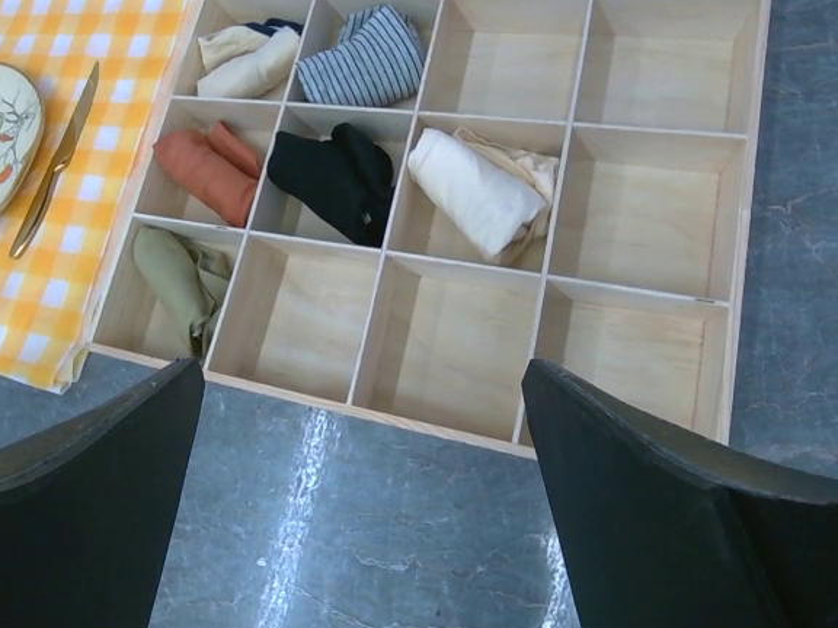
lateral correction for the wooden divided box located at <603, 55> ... Right.
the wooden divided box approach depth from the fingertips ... 343 mm.
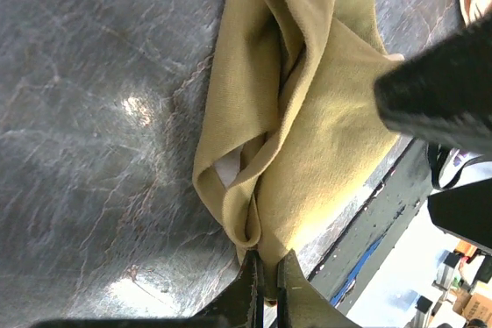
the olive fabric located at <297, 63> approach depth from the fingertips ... 23 mm.
